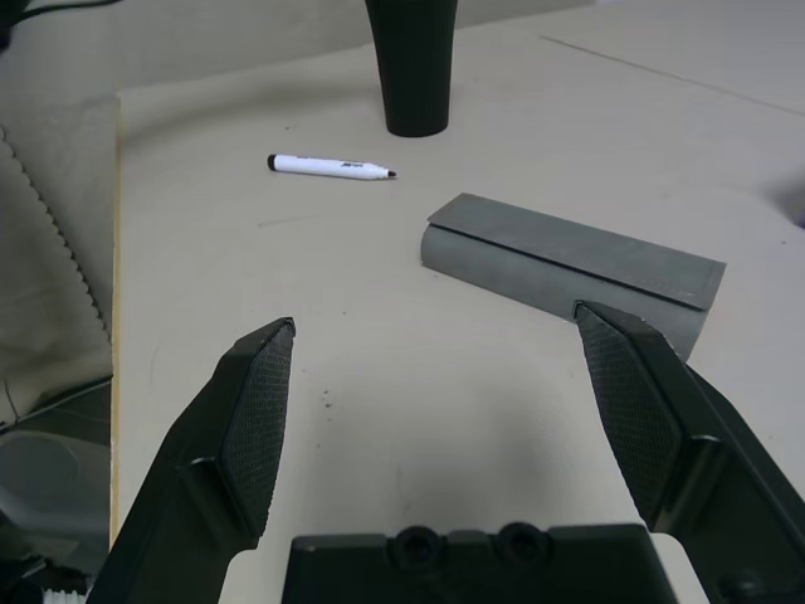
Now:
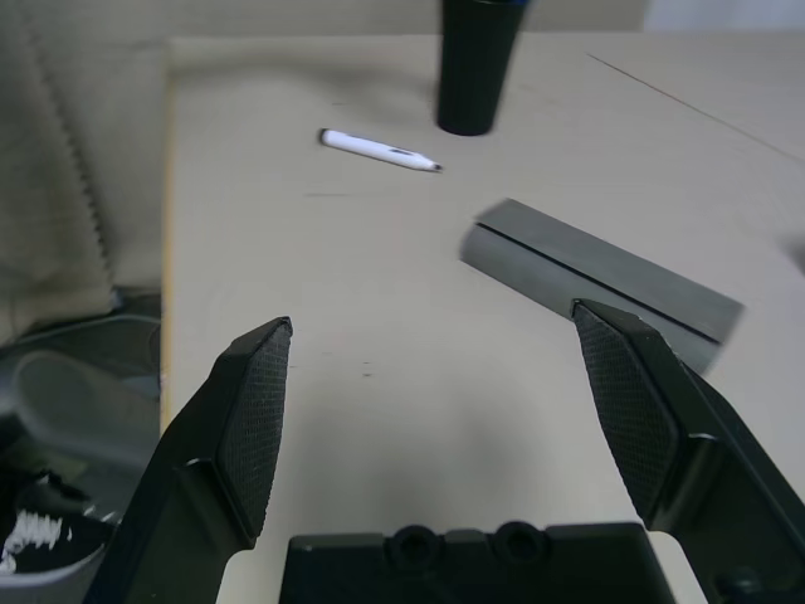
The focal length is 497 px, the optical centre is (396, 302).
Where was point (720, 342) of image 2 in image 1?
[703, 310]
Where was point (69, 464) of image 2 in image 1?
[59, 546]
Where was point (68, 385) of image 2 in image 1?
[48, 460]
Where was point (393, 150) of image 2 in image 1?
[343, 164]
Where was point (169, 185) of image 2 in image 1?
[118, 240]
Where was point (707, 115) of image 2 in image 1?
[667, 73]
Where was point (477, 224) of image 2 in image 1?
[430, 225]
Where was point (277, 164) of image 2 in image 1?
[228, 199]
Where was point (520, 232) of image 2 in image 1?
[475, 226]
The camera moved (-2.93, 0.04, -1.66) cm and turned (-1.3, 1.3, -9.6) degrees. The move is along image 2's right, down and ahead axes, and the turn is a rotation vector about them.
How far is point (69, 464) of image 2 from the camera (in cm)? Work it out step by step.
In image 1: (59, 546)
Lens distortion: small
Corrected for the turn = (59, 546) rotated by (1.3, -1.3, 9.6) degrees = (10, 475)
Shift in x = 10 - 69 = -59 px
Pixels from centre = 10 - 396 = -386 px
Depth = (focal length * move right - pixels from centre * move ahead) / shift = (497 * (-2.93) - (-386) * (-1.66)) / (-59) = (-1456.21 - 640.76) / (-59) = -2096.97 / (-59) = 35.5 cm
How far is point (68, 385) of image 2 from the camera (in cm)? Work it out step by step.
In image 1: (48, 460)
Lens distortion: small
Corrected for the turn = (48, 460) rotated by (1.3, -1.3, 9.6) degrees = (12, 389)
Shift in x = 12 - 68 = -56 px
Pixels from centre = 12 - 396 = -384 px
Depth = (focal length * move right - pixels from centre * move ahead) / shift = (497 * (-2.93) - (-384) * (-1.66)) / (-56) = (-1456.21 - 637.44) / (-56) = -2093.65 / (-56) = 37.4 cm
